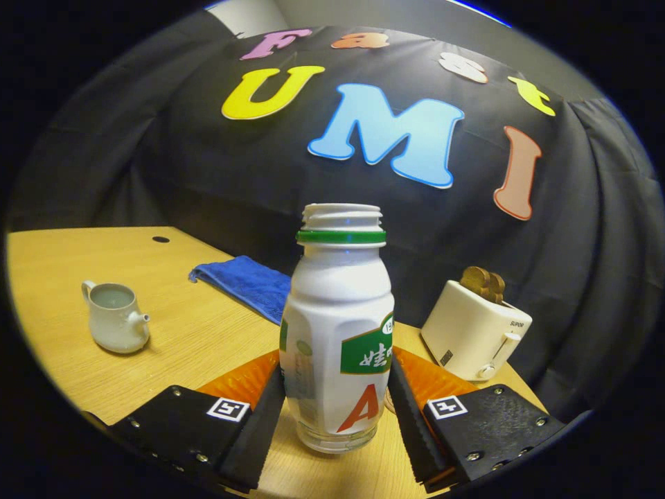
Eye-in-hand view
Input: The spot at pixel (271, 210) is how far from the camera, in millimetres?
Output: 538
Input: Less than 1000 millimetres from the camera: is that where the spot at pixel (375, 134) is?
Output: Yep.
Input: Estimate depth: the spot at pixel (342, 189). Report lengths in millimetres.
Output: 498
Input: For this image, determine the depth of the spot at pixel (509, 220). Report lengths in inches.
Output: 17.1
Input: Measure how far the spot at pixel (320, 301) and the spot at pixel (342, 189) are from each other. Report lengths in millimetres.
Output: 453
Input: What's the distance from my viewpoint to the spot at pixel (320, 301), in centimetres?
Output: 8.5
